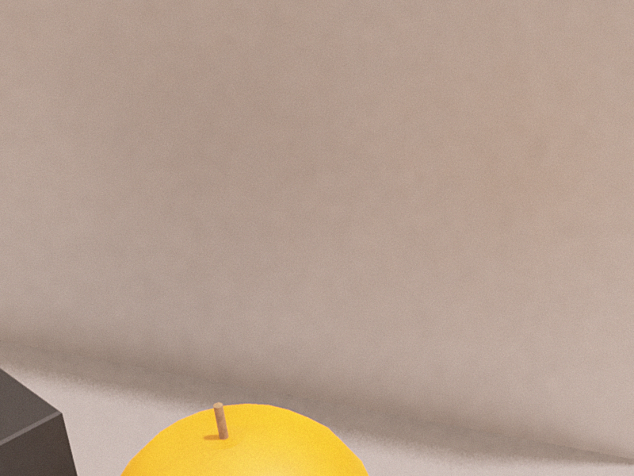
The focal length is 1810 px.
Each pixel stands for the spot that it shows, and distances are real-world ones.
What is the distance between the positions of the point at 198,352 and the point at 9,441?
14.4 centimetres

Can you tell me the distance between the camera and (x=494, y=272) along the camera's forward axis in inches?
21.89

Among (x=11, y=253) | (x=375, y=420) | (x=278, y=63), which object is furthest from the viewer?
(x=11, y=253)

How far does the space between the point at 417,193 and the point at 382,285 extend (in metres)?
0.04

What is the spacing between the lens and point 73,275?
0.65 meters

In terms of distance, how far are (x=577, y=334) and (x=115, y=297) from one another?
0.17 metres

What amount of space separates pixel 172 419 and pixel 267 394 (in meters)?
0.03

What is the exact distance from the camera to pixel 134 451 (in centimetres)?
60.7

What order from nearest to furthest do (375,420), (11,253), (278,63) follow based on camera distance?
(278,63) → (375,420) → (11,253)

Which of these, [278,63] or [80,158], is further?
[80,158]

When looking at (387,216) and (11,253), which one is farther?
(11,253)

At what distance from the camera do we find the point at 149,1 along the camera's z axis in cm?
56.8

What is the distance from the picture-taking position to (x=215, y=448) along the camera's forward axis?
0.47m

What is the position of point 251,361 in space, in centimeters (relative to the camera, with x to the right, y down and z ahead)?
(-2.3, 4.3, 62.4)

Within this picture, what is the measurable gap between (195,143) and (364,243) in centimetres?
6.5

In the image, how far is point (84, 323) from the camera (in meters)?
0.66

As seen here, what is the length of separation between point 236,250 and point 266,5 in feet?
0.30

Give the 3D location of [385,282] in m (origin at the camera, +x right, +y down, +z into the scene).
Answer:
(0.022, 0.014, 0.579)

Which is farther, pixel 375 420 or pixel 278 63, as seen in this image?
pixel 375 420

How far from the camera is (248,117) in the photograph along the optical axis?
0.57 meters

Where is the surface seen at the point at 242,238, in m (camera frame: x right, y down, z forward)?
(-0.024, 0.000, 0.598)

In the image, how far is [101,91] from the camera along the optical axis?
0.60m

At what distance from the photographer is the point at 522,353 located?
0.57 metres
